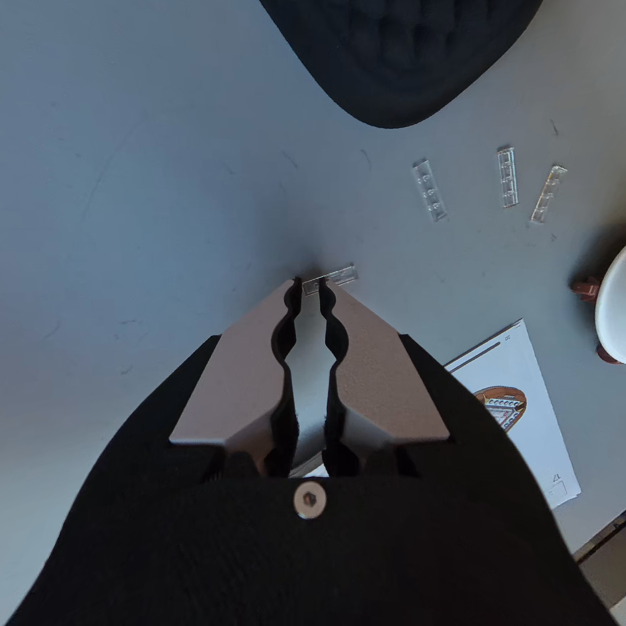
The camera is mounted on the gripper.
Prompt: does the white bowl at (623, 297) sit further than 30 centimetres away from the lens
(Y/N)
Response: N.

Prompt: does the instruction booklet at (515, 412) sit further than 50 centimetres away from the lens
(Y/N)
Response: N.

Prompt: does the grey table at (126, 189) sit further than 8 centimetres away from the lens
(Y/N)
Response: Y.

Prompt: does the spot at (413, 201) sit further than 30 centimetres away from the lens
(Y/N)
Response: N.

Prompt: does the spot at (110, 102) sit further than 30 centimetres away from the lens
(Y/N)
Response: N.

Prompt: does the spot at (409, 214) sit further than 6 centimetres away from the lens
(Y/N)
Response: Y.

